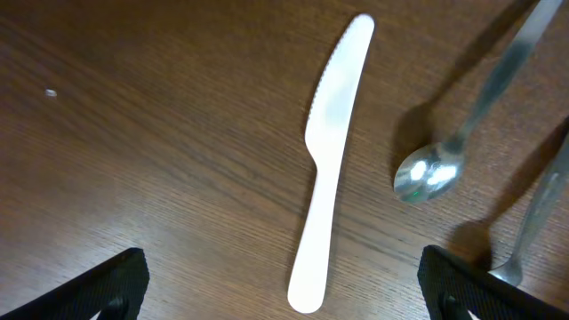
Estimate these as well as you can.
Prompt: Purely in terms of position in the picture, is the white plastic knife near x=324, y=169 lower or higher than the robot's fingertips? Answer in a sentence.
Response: The white plastic knife near x=324, y=169 is higher in the picture.

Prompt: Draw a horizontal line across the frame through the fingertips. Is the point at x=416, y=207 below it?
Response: No.

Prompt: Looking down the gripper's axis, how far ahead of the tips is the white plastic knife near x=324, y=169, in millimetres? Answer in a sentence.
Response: The forward offset of the white plastic knife near x=324, y=169 from the gripper's fingertips along the tool axis is 75 millimetres.

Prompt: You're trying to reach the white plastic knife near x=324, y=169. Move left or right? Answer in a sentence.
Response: Relative to the end effector, the white plastic knife near x=324, y=169 falls on the right.

